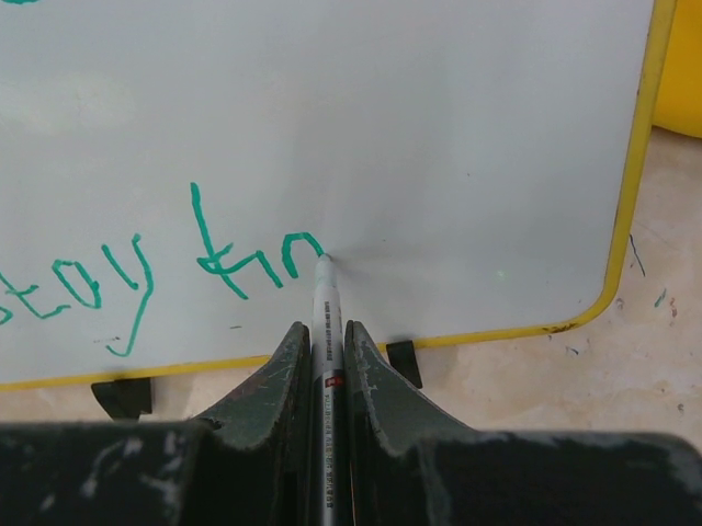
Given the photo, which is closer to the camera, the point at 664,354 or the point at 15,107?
the point at 15,107

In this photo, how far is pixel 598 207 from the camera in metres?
0.180

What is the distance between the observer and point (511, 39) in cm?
14.5

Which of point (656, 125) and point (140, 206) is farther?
point (656, 125)

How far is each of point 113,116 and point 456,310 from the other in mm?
159

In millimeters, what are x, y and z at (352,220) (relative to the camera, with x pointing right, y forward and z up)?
(1, 190, 17)

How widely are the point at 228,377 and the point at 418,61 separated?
7.94 inches

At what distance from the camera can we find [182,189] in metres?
0.183

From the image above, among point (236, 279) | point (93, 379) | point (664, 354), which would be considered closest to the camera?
point (236, 279)

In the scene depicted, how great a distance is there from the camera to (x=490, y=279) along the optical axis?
205 mm

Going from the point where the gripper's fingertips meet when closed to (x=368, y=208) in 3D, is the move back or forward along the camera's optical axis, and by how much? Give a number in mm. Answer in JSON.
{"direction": "forward", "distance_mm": 37}

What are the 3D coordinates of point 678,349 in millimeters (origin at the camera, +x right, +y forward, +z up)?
(163, 236, -43)

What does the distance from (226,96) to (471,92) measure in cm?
8.2

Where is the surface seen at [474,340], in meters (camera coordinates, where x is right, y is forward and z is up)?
(0.059, 0.229, -0.037)

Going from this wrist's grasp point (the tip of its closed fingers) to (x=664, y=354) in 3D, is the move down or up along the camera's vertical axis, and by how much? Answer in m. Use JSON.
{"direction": "down", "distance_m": 0.024}

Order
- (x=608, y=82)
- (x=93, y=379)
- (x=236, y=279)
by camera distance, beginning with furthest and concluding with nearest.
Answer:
(x=93, y=379) → (x=236, y=279) → (x=608, y=82)

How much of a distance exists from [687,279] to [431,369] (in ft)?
0.455

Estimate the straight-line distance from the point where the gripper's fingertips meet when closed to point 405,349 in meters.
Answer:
0.087

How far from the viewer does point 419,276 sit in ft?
0.675

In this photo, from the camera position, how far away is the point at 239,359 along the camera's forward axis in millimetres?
244

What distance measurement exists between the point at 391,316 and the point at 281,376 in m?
0.127

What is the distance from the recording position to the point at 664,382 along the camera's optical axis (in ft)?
0.765

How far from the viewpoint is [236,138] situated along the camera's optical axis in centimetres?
16.9

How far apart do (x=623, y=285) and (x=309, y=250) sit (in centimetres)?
16.8

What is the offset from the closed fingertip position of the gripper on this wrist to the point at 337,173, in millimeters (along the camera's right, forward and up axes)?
(1, 28, 54)

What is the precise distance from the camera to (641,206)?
0.844 feet

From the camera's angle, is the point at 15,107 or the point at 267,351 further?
the point at 267,351
